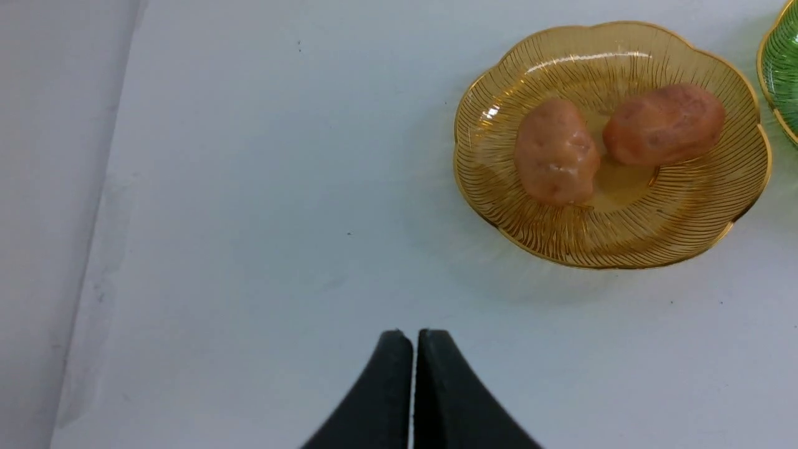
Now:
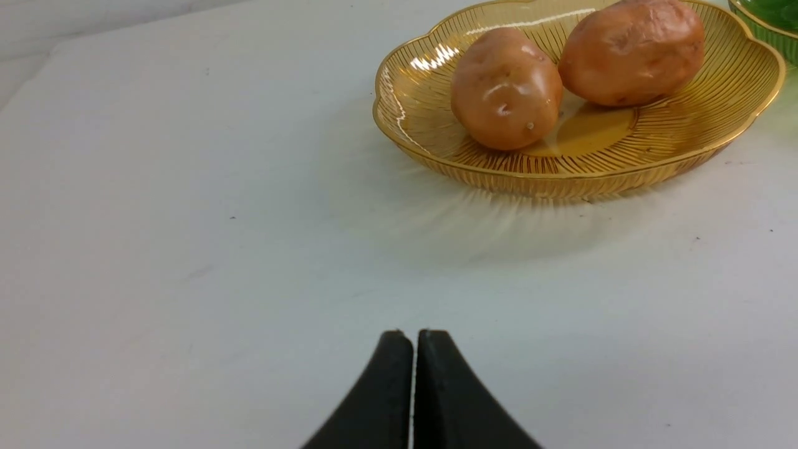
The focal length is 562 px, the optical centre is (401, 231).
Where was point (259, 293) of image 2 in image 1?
[377, 308]
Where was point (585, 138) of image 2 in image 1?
[614, 193]
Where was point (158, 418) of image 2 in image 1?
[329, 395]
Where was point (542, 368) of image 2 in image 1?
[556, 392]
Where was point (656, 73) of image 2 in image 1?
[677, 157]
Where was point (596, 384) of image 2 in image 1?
[586, 407]
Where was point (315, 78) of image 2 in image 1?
[397, 70]
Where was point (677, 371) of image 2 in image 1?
[634, 405]
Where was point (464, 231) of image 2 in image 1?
[516, 272]
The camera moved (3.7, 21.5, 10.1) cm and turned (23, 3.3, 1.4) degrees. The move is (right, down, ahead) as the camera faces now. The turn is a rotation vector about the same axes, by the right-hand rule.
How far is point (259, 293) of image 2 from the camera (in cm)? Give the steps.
Same point in image 1: (377, 308)
Lens distortion: small
Corrected for the turn = (377, 308) rotated by (-23, -3.3, -1.4) degrees = (343, 568)
Parallax in y = 568 - 293 = 275 px
Pixels from centre = 568 - 231 = 337 px
Depth = (focal length × move down - pixels from centre × move ahead) / parallax = (562 × 21.5 - 337 × 10.1) / 275 = (12083 - 3403.7) / 275 = 8679.3 / 275 = 31.6 cm
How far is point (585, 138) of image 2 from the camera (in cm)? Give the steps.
Same point in image 1: (614, 193)
Lens distortion: small
Corrected for the turn = (614, 193) rotated by (-23, -3.3, -1.4) degrees = (589, 419)
Parallax in y = 419 - 138 = 281 px
Pixels from centre = 419 - 231 = 188 px
Depth = (focal length × move down - pixels from centre × move ahead) / parallax = (562 × 21.5 - 188 × 10.1) / 281 = (12083 - 1898.8) / 281 = 10184.2 / 281 = 36.2 cm
